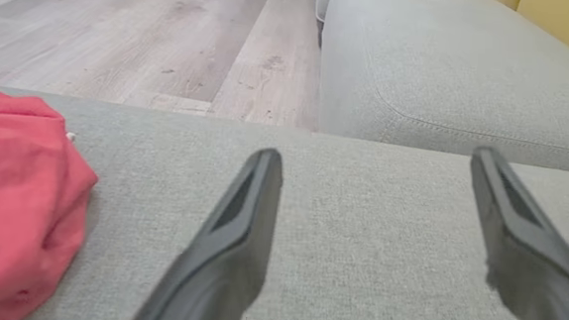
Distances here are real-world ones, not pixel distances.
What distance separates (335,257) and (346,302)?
31 mm

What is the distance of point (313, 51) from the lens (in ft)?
5.667

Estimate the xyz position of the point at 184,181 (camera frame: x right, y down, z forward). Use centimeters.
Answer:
(-5.8, 1.3, 30.8)

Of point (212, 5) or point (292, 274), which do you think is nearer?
point (292, 274)

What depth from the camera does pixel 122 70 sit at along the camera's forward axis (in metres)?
1.317

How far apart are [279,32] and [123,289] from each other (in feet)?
5.573

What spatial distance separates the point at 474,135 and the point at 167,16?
144.8 cm

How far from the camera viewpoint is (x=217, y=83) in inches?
52.96

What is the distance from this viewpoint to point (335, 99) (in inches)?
30.55

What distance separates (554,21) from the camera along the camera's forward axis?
1222mm

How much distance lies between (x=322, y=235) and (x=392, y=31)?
62.0cm

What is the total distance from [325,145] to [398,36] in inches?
18.46

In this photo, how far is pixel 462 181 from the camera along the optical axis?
1.180 feet

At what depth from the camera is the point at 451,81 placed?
624 mm

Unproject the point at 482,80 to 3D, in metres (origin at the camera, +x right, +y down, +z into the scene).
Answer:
(0.273, -0.109, 0.634)

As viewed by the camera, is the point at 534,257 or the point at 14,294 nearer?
the point at 534,257

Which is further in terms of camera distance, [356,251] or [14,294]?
[356,251]

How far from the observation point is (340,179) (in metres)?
0.335

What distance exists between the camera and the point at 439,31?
0.814 m

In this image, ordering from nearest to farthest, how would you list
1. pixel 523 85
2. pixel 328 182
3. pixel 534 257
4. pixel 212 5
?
pixel 534 257
pixel 328 182
pixel 523 85
pixel 212 5

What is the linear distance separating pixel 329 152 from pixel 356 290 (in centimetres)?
15.6

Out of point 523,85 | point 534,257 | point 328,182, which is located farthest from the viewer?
point 523,85

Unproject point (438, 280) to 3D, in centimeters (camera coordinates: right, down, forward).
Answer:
(8.1, 6.4, 25.1)
